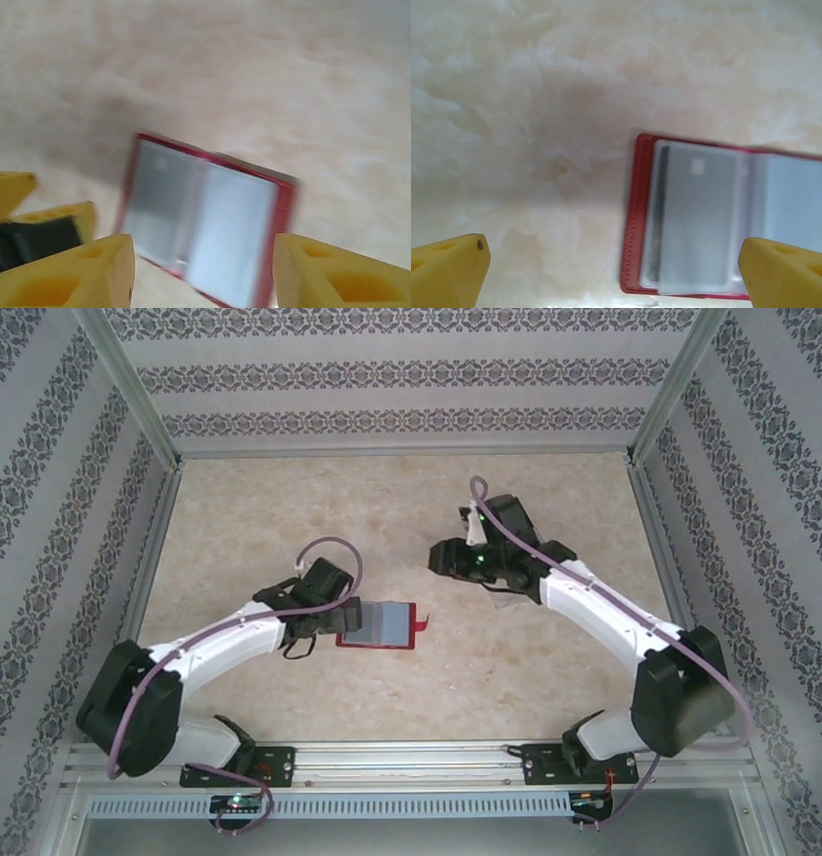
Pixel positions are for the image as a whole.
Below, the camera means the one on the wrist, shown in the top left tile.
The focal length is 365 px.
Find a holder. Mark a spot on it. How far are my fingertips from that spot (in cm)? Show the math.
Where the fingertips would meet: at (203, 251), depth ≈ 9.3 cm
Holder: at (201, 226), depth ≈ 28.2 cm
Forward = object depth − fingertip depth = 28.2 − 9.3 = 18.9 cm
Right of the fingertips ≈ 0.0 cm
Down from the fingertips ≈ 5.2 cm
Total distance = √(forward² + right² + down²) = √(18.9² + 0.0² + 5.2²) = 19.6 cm
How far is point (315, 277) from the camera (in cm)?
6.8
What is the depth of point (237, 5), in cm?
28.9
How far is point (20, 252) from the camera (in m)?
0.210
